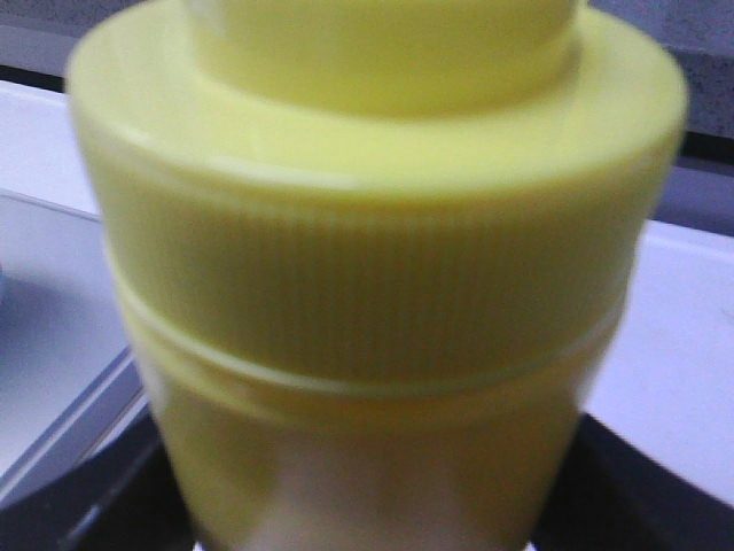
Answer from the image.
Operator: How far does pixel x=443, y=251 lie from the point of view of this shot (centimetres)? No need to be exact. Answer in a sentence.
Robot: The z-distance from the camera to pixel x=443, y=251 is 6 cm.
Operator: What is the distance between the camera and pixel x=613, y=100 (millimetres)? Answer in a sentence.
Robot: Looking through the camera, pixel x=613, y=100 is about 134 mm away.
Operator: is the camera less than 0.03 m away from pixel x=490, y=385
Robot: Nope
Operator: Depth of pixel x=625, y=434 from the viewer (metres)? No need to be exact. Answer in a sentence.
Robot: Pixel x=625, y=434 sits 0.21 m from the camera.
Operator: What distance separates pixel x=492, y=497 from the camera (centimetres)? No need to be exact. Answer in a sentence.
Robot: The estimated depth of pixel x=492, y=497 from the camera is 7 cm.
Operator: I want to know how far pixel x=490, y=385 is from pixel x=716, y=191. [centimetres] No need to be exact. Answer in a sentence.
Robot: The segment joining pixel x=490, y=385 and pixel x=716, y=191 has a length of 30 cm.
